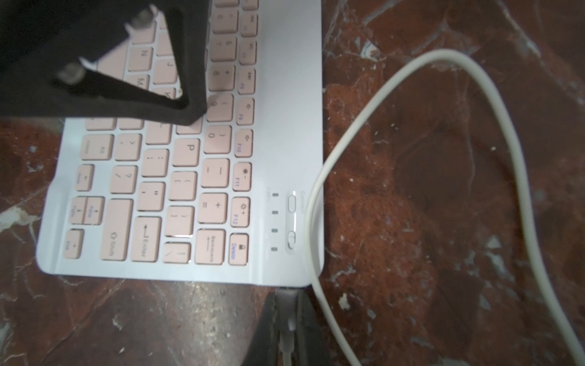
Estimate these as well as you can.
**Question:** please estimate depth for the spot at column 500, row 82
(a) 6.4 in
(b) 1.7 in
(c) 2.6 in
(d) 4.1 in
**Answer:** d

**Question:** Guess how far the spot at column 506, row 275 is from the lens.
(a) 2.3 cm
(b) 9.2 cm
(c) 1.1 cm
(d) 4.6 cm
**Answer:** b

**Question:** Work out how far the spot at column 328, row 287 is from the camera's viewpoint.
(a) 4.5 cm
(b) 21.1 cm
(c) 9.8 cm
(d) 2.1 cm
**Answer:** c

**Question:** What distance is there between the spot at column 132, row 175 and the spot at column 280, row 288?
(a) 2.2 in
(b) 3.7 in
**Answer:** b

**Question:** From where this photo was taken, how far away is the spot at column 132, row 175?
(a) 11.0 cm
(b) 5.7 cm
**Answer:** a

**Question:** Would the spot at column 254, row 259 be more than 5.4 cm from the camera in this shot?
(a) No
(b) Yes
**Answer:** b

